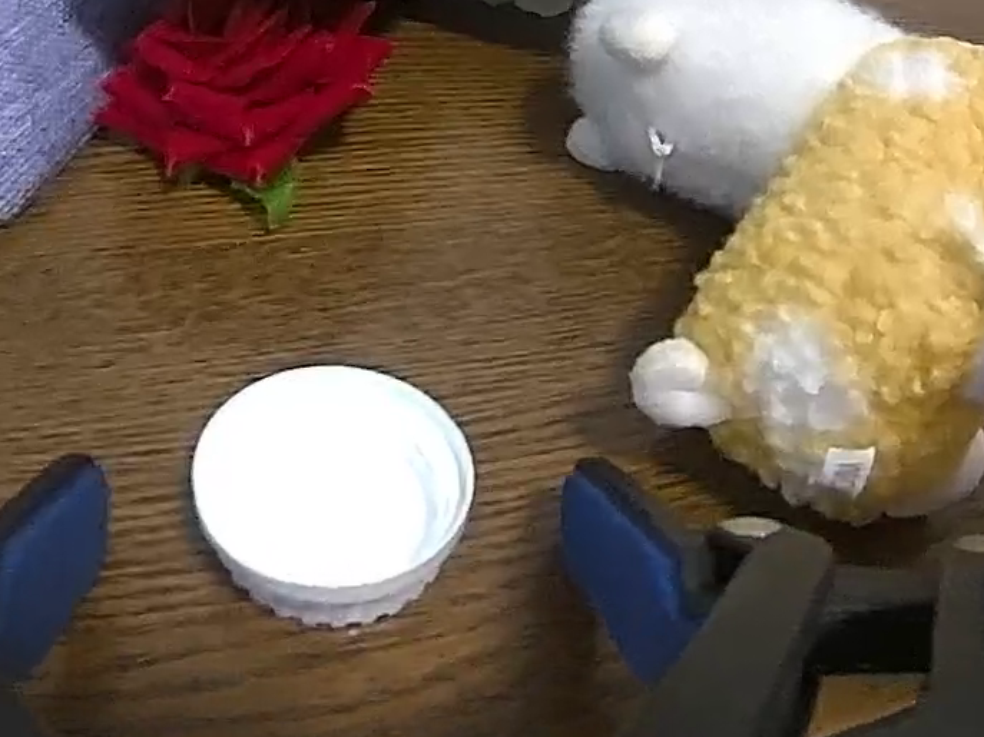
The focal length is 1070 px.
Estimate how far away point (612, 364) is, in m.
0.192
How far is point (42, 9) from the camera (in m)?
0.236
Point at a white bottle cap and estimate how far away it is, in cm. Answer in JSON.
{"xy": [331, 478], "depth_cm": 15.0}
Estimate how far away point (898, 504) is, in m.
0.150
